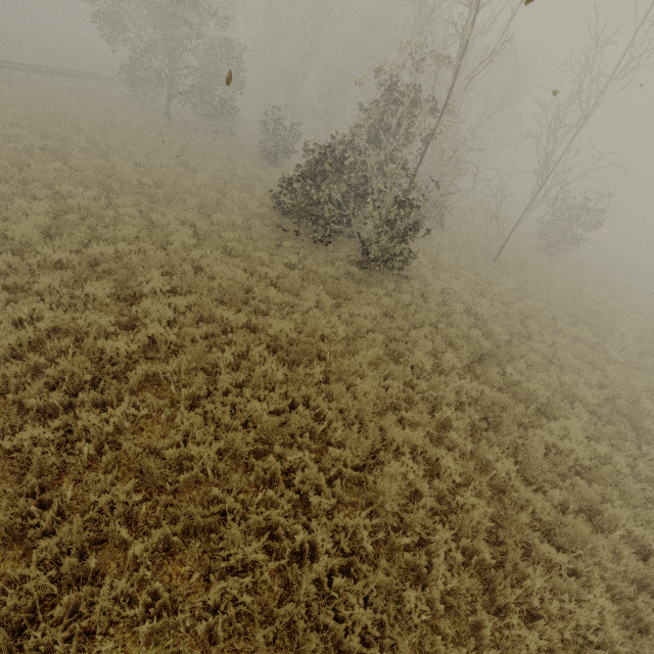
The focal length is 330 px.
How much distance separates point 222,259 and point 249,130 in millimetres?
27578

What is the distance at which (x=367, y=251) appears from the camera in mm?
10641

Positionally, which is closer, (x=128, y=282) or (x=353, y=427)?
(x=353, y=427)

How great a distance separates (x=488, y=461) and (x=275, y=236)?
31.0 feet

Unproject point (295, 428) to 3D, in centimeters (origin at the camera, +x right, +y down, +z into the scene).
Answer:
(-54, 177, 570)

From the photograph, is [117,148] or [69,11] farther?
[69,11]

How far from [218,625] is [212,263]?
806 cm

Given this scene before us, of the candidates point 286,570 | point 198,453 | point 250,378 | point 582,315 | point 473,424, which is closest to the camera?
point 286,570

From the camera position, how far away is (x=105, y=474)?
4.55m

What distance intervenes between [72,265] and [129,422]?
14.7 ft

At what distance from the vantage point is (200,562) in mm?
4059

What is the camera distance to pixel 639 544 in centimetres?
579

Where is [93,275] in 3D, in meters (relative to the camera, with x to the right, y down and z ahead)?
(-5.23, -1.16, 7.32)

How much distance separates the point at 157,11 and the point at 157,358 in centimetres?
2342

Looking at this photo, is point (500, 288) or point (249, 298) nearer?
point (249, 298)

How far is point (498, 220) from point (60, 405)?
18896mm

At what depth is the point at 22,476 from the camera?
14.0ft

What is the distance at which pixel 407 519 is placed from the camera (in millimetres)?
4750

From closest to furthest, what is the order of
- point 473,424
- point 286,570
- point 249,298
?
point 286,570
point 473,424
point 249,298

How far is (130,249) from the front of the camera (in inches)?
357

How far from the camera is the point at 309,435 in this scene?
236 inches

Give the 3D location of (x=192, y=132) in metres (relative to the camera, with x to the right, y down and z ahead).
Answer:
(-9.45, -13.69, 23.00)

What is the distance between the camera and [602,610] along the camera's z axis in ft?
15.1
